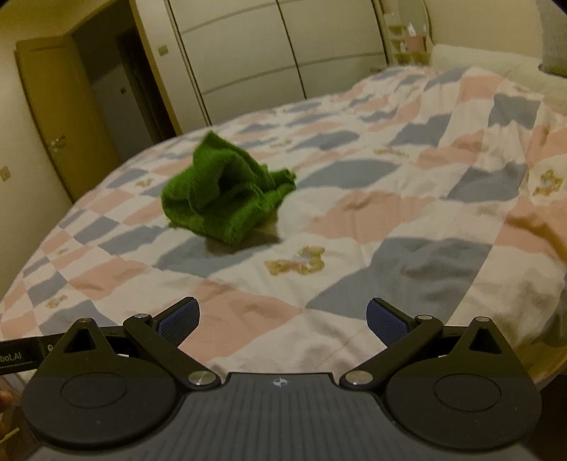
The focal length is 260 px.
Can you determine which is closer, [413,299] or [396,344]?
[396,344]

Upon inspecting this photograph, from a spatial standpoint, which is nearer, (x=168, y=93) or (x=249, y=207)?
(x=249, y=207)

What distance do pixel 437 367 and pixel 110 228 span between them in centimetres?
79.3

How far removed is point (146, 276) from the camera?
380 millimetres

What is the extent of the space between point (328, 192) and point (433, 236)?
0.201 meters

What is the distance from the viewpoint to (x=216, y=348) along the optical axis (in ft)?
0.822

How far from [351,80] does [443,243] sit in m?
2.286

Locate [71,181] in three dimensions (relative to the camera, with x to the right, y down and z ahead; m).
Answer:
(-1.773, -0.493, 1.647)

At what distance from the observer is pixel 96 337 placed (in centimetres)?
6.4

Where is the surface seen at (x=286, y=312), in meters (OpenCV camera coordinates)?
(0.004, 0.075, 0.268)

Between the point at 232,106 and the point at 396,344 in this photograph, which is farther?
the point at 232,106

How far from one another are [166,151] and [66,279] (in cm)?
89.4

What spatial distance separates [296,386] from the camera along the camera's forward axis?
0.179 ft

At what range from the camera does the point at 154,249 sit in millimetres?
448

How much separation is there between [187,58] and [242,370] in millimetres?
2472

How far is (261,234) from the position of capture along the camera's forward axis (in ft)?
1.315

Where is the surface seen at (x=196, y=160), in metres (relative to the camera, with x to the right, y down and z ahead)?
(-0.131, -0.122, 0.375)

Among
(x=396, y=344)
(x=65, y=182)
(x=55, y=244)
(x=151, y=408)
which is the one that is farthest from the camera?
(x=65, y=182)

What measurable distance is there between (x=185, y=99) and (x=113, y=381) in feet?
8.260

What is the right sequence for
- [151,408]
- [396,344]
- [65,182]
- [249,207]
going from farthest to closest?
[65,182] > [249,207] > [396,344] > [151,408]

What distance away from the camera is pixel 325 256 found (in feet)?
1.029

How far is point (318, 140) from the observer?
70.6cm

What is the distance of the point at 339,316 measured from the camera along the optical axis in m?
0.243
